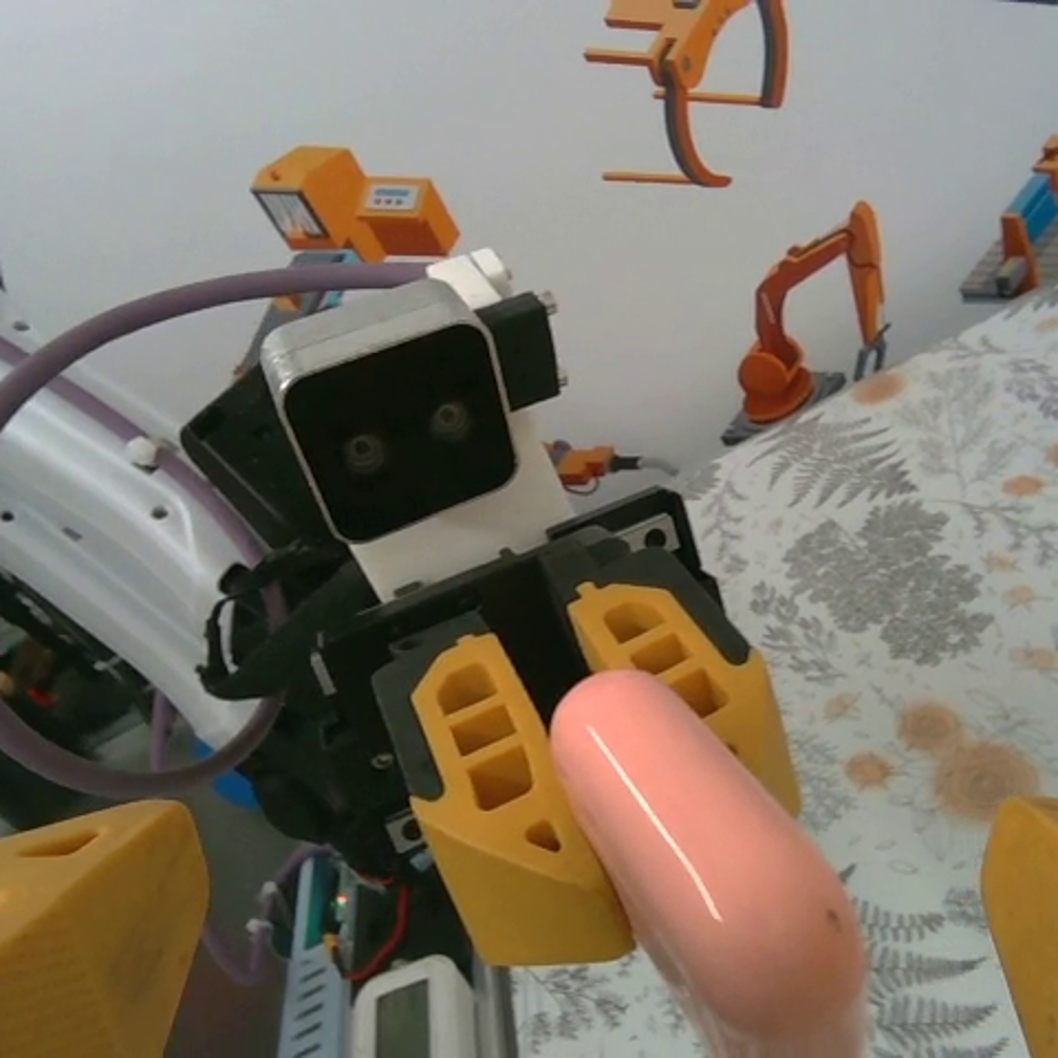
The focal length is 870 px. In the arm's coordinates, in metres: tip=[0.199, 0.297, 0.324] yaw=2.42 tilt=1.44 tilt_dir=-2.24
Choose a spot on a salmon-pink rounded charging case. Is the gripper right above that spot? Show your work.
Salmon-pink rounded charging case: at (741, 913)
Going straight down, the gripper lands at: (657, 931)
Offset right in the picture ~ 0.011 m
Offset up in the picture ~ -0.002 m
Picture right, in the arm's axes = (cos(yaw), sin(yaw)) = (cos(2.42), sin(2.42)) = (-0.751, 0.661)
Picture up, in the arm's axes = (-sin(yaw), cos(yaw)) = (-0.661, -0.751)
Move = offset right * picture right + offset up * picture up = 0.011 * (-0.751, 0.661) + (-0.002) * (-0.661, -0.751) = (-0.007, 0.009) m
Target = tip + move = (0.199, 0.297) + (-0.007, 0.009) = (0.192, 0.306) m
Distance to move = sqrt((-0.007)**2 + 0.009**2) = 0.011 m
Lined up (within 0.02 m)? 0.011 < 0.02, so yes
